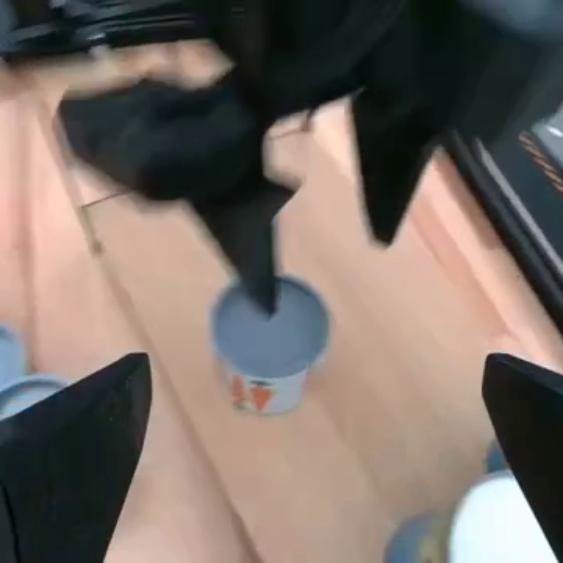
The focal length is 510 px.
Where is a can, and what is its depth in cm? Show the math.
Pixel: (269, 344)
Edge pixels: (215, 345), (326, 345)
Size in pixels = 326 - 215 = 111 px
Actual size ~ 5.9 cm
Depth = focal length * actual size / size in pixels = 510 * 5.9 / 111 = 27.1 cm
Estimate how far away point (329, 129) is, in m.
0.51
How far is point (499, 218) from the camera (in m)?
0.44
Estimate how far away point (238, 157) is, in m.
0.14
